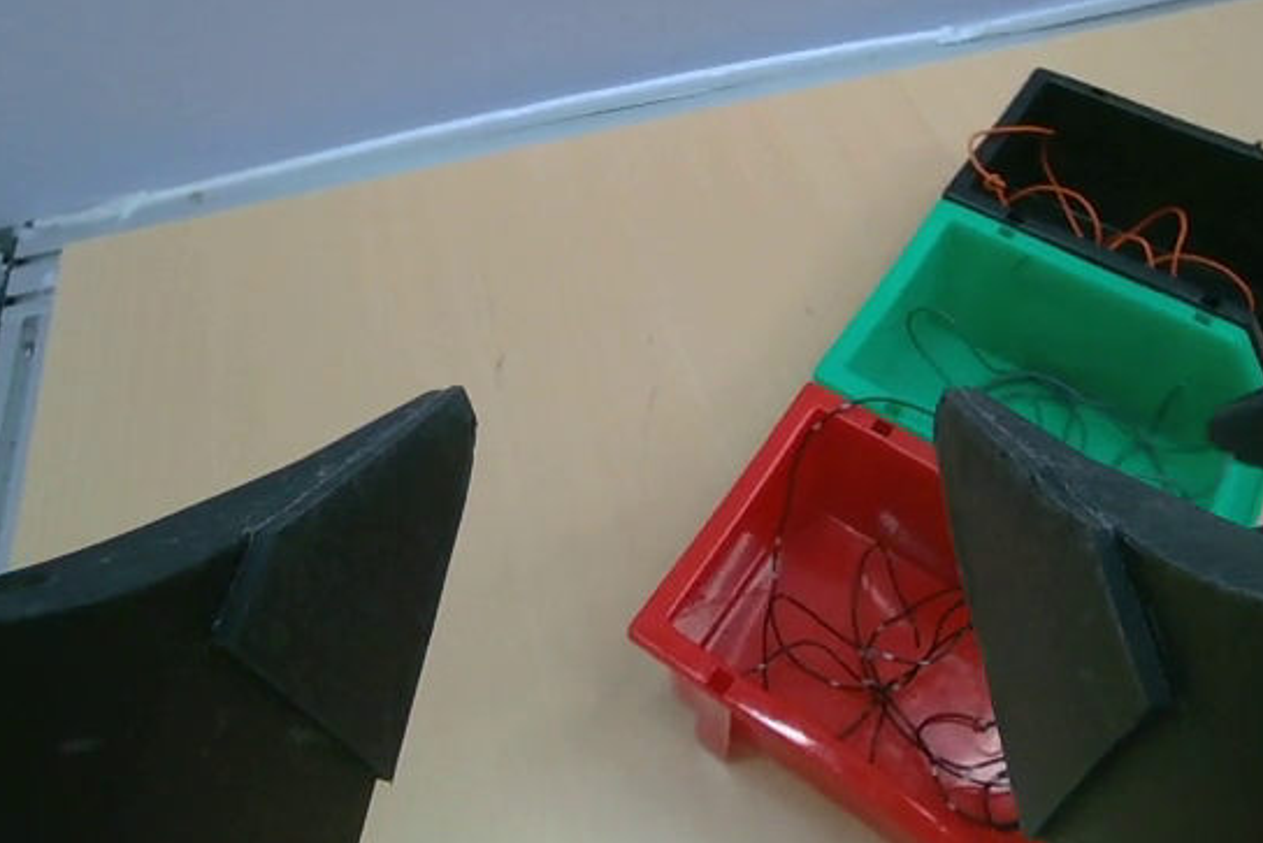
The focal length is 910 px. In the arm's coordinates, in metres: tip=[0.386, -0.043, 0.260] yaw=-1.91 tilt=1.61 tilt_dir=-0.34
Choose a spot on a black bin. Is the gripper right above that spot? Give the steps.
Black bin: at (1162, 149)
Going straight down, the gripper lands at: (731, 791)
Gap right in the image ≈ 0.218 m
Gap up in the image ≈ 0.276 m
Image right, in the arm's axes = (cos(yaw), sin(yaw)) = (cos(-1.91), sin(-1.91)) = (-0.333, -0.943)
Image up, in the arm's axes = (-sin(yaw), cos(yaw)) = (0.943, -0.333)
Move = gap right * image right + gap up * image up = 0.218 * (-0.333, -0.943) + 0.276 * (0.943, -0.333) = (0.188, -0.297) m
Target = tip + move = (0.386, -0.043) + (0.188, -0.297) = (0.574, -0.340) m
Distance to move = sqrt(0.188^2 + (-0.297)^2) = 0.352 m
Lined up (within 0.02 m)? 0.352 >= 0.02, so no
